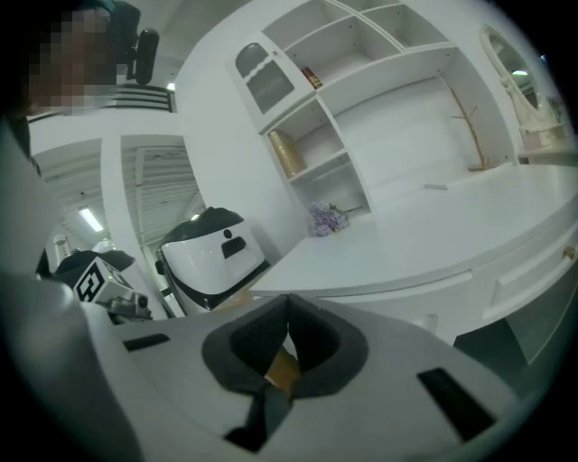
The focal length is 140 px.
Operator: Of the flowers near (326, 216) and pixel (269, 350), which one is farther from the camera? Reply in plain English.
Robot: The flowers near (326, 216) is further.
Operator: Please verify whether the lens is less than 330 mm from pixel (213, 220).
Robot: No
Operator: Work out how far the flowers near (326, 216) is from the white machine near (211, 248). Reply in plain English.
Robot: Estimated: 543 mm.
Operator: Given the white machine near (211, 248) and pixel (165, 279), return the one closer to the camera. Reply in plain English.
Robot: The white machine near (211, 248) is nearer the lens.
